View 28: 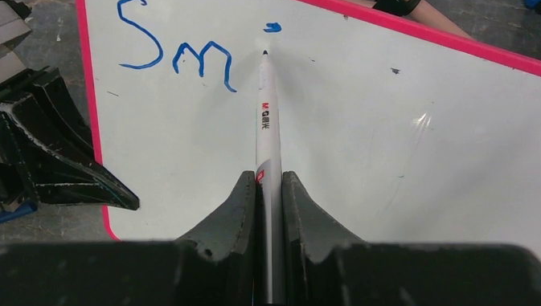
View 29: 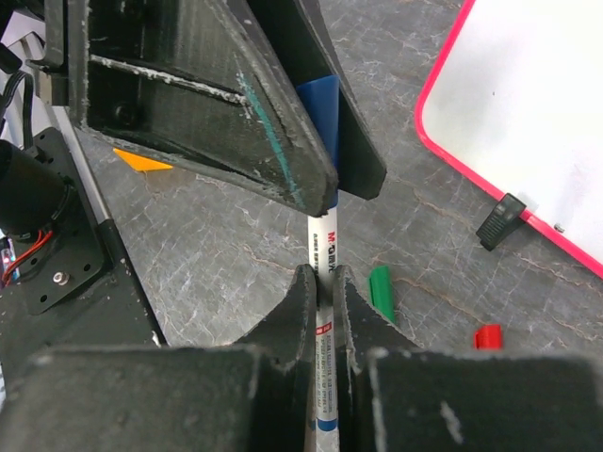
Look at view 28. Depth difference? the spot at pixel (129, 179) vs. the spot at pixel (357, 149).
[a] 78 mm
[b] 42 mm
[a] 78 mm
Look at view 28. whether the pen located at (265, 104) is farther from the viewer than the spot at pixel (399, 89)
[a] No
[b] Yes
[a] No
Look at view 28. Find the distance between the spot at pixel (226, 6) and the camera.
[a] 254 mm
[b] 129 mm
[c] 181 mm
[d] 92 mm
[c] 181 mm
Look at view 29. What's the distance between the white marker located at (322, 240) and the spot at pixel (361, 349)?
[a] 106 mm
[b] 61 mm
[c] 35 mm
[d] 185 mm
[b] 61 mm
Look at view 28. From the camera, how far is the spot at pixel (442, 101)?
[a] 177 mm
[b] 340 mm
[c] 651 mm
[a] 177 mm
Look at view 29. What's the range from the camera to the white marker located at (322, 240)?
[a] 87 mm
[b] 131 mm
[b] 131 mm
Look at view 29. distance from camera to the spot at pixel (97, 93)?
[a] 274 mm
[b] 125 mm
[b] 125 mm
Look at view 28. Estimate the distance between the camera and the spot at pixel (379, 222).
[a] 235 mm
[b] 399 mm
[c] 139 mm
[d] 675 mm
[a] 235 mm
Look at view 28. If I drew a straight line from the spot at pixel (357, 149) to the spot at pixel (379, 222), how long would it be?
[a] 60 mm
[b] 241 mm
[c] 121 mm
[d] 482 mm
[a] 60 mm
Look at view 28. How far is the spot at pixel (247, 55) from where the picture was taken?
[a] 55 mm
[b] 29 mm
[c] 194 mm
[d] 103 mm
[c] 194 mm
